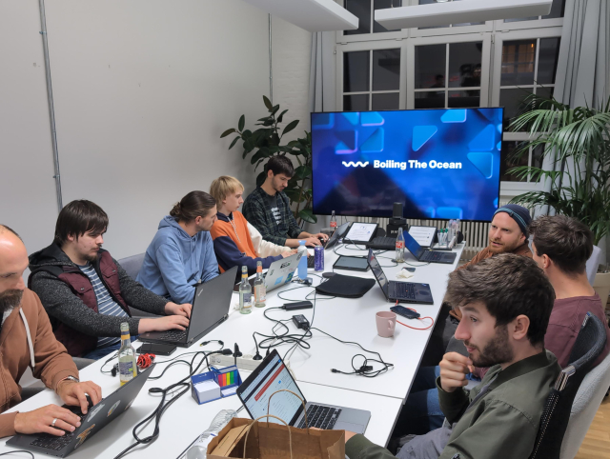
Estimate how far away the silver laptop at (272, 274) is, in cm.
271.3
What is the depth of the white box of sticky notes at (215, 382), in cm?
164.8
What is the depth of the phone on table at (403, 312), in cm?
235.4
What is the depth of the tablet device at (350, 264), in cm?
319.7
